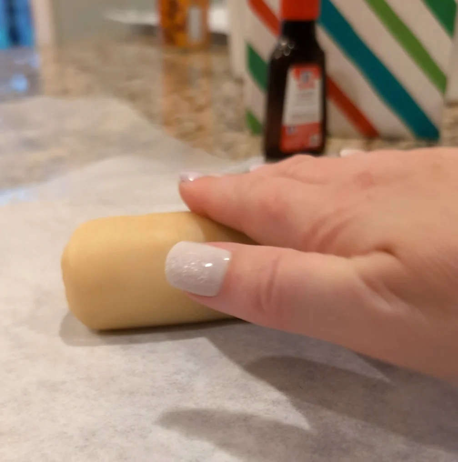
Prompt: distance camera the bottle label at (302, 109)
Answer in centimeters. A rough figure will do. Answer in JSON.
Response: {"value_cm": 36}

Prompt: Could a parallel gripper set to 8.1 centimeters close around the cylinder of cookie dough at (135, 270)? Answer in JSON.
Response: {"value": true}

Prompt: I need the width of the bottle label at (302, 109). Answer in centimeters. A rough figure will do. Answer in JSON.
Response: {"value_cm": 2}

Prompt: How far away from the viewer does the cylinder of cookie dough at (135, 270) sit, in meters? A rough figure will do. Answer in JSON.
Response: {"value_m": 0.23}

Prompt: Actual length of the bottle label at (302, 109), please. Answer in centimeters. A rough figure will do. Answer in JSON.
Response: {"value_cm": 4}

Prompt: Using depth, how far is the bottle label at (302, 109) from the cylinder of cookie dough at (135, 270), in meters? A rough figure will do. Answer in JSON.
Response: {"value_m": 0.16}

